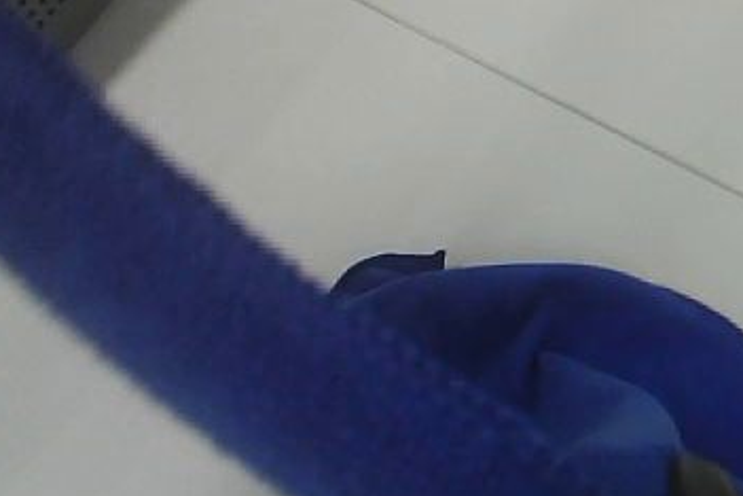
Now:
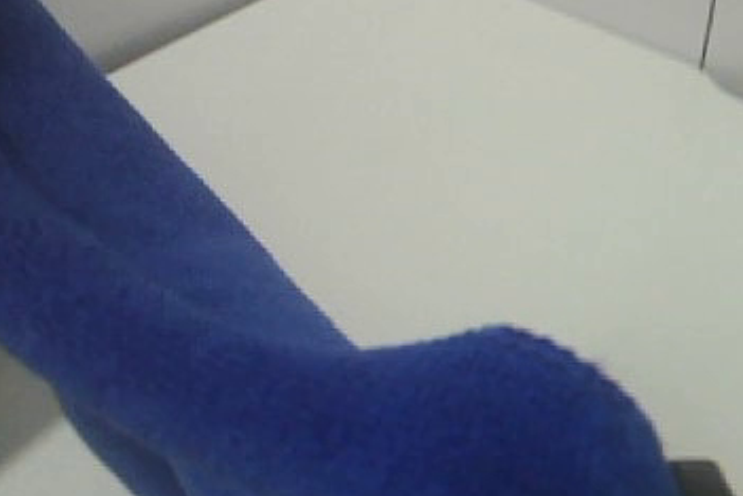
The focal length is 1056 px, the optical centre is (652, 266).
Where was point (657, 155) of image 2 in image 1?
out of view
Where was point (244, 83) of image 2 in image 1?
out of view
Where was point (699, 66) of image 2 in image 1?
out of view
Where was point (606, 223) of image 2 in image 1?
out of view
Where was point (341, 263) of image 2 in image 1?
out of view
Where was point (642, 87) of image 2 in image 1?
out of view
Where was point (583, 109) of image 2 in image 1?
out of view
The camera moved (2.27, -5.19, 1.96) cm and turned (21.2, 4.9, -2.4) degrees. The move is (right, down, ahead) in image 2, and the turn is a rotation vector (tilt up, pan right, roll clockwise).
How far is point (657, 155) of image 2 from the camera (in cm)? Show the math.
Match in image 1: out of view, so can't triangulate
Depth ≈ 76.7 cm
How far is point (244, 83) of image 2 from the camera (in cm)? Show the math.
Match in image 1: out of view, so can't triangulate
Depth ≈ 78.1 cm
